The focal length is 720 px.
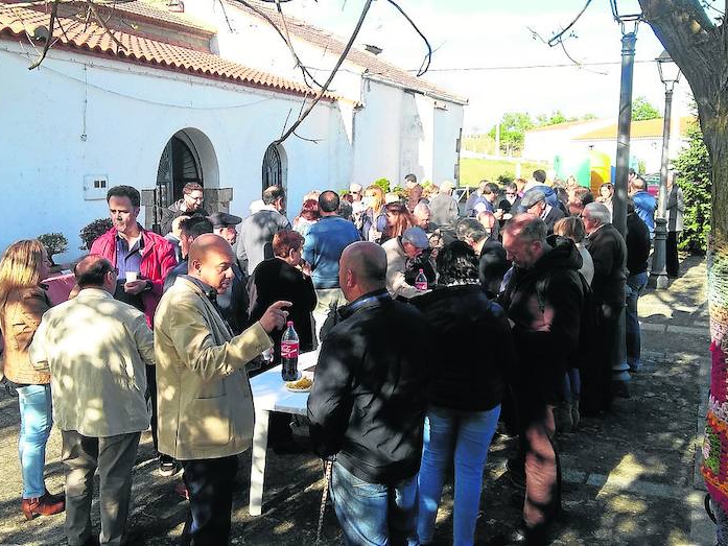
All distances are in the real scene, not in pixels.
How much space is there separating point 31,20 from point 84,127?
1753mm

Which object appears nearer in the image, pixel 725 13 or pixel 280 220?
pixel 725 13

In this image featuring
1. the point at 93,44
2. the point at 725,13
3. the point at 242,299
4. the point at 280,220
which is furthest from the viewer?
the point at 93,44

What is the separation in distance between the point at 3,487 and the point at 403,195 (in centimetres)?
949

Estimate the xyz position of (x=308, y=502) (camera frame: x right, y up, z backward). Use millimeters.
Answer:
(-360, -1490, -4642)

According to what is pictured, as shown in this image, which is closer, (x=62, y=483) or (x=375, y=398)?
(x=375, y=398)

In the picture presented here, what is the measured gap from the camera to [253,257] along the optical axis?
276 inches

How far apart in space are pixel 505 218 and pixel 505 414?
4979mm

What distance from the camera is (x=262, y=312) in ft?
16.9

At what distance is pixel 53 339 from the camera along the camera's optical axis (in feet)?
12.2

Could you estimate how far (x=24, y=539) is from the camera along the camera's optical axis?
4127 millimetres

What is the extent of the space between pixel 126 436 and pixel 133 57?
841cm

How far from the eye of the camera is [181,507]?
4.51m

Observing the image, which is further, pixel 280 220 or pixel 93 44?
pixel 93 44

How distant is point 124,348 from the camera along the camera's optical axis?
370 cm

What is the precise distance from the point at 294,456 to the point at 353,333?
2.78 m

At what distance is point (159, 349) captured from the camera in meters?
3.24

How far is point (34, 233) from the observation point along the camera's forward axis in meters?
9.57

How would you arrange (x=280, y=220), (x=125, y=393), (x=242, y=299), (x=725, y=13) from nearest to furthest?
(x=725, y=13) → (x=125, y=393) → (x=242, y=299) → (x=280, y=220)

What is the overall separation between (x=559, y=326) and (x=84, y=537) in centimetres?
292

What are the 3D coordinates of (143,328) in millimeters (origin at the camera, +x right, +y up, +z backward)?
(-1168, -293, -3761)

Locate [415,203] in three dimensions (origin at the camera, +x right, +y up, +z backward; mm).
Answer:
(764, 1049, -10784)

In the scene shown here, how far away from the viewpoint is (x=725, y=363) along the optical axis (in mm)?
3060
